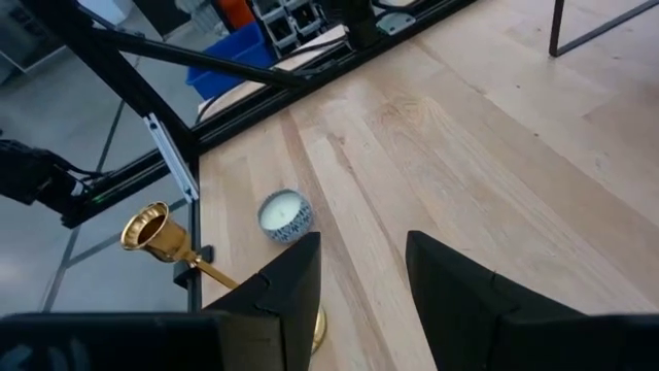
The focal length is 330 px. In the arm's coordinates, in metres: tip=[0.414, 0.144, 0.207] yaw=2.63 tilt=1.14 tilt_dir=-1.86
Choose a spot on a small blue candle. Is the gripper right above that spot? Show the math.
Small blue candle: pixel (282, 214)
Spot straight below the gripper: below the image
Error right in the image ≈ -0.151 m
Error up in the image ≈ 0.171 m
Image right, in the arm's axes = (cos(yaw), sin(yaw)) = (cos(2.63), sin(2.63)) = (-0.872, 0.490)
Image up, in the arm's axes = (-sin(yaw), cos(yaw)) = (-0.490, -0.872)
Move = error right · image right + error up · image up = -0.151 · (-0.872, 0.490) + 0.171 · (-0.490, -0.872) = (0.048, -0.223) m
Goal = tip + move = (0.414, 0.144) + (0.048, -0.223) = (0.462, -0.079) m
Distance to move = √(0.048² + (-0.223)²) = 0.228 m
Lined up (within 0.02 m)? 0.228 ≥ 0.02, so no
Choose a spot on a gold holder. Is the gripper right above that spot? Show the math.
Gold holder: pixel (169, 242)
Spot straight below the gripper: below the image
Error right in the image ≈ -0.129 m
Error up in the image ≈ 0.048 m
Image right, in the arm's axes = (cos(yaw), sin(yaw)) = (cos(2.63), sin(2.63)) = (-0.872, 0.490)
Image up, in the arm's axes = (-sin(yaw), cos(yaw)) = (-0.490, -0.872)
Move = error right · image right + error up · image up = -0.129 · (-0.872, 0.490) + 0.048 · (-0.490, -0.872) = (0.089, -0.105) m
Goal = tip + move = (0.414, 0.144) + (0.089, -0.105) = (0.503, 0.039) m
Distance to move = √(0.089² + (-0.105)²) = 0.138 m
Lined up (within 0.02 m)? 0.138 ≥ 0.02, so no
